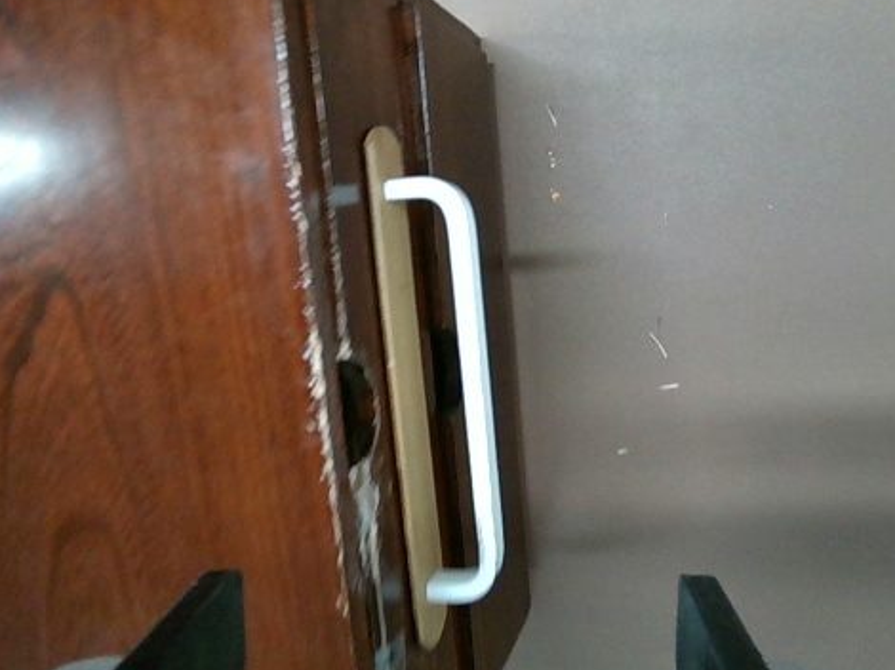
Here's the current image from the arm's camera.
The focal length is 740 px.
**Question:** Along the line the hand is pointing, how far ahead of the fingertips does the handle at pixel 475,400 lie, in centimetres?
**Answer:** The handle at pixel 475,400 is 11.5 cm ahead.

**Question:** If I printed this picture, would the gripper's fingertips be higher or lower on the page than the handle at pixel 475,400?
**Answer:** The gripper's fingertips are lower in the picture.

